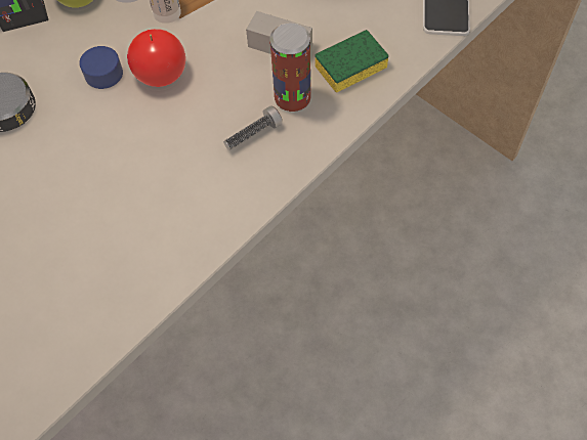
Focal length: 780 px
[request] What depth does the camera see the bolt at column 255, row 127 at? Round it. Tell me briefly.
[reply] It's roughly 108 centimeters from the lens.
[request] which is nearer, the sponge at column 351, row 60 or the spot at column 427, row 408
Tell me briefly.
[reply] The sponge at column 351, row 60 is nearer the lens.
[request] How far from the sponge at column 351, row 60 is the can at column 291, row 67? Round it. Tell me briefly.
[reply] Roughly 14 centimeters in a straight line.
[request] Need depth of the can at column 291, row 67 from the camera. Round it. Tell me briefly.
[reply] The depth is 103 centimeters.
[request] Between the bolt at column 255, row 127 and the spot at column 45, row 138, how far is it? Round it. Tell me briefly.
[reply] I get 30 centimeters.
